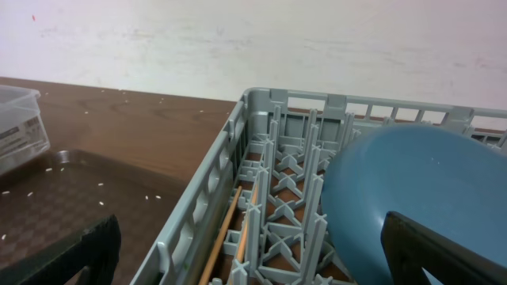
the light blue cup @ [414, 170] depth along approach from fingertips: 118 millimeters
the light blue cup @ [414, 170] L-R distance from jaws: right by 139 millimeters
